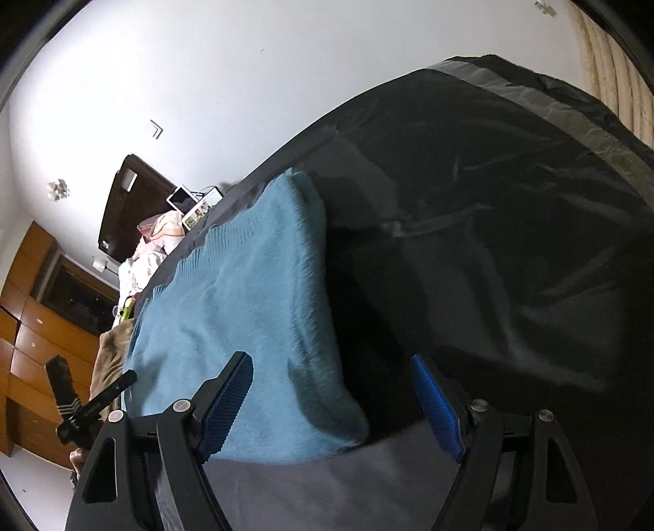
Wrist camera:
What's the depth to pixel (x=468, y=295)?
a. 11.1 inches b. 7.1 inches c. 4.6 inches d. 17.2 inches

c

What's the depth to the black sheet at (x=491, y=245)?
a. 4.7 inches b. 2.3 inches

a

What's the depth to pixel (x=424, y=176)?
a. 14.5 inches b. 6.7 inches

b

What's the depth to pixel (x=382, y=174)?
a. 4.3 inches b. 2.4 inches c. 7.8 inches

c

What's the depth to pixel (x=432, y=396)?
a. 6.4 inches b. 3.3 inches

b

What's the depth to pixel (x=224, y=416)?
a. 6.0 inches b. 3.1 inches c. 1.5 inches d. 12.0 inches

b

Could you tell me how far apart the black sheet at (x=491, y=245) and pixel (x=389, y=428) really are?
a. 4.4 inches b. 7.3 inches

a

